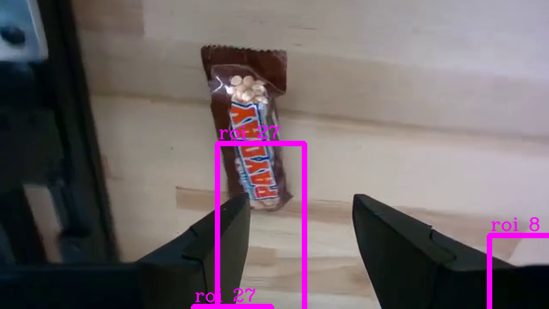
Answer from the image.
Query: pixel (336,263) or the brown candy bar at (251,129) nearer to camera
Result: The brown candy bar at (251,129) is nearer the lens.
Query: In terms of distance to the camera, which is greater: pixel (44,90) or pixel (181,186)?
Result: That's pixel (181,186).
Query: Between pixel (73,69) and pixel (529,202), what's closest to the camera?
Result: Pixel (73,69) is closer to the camera.
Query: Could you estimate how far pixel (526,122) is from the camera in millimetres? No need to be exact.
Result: I'd estimate 159 millimeters.
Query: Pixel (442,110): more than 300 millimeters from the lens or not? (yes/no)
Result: no
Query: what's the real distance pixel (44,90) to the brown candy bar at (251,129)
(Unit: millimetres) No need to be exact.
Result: Roughly 98 millimeters in a straight line.
